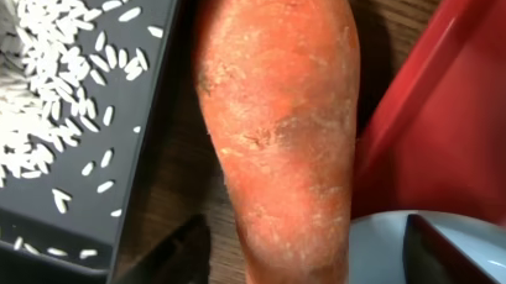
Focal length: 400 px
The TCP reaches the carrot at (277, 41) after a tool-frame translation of 0.005 meters to the left, 0.047 meters up and 0.005 meters forward.
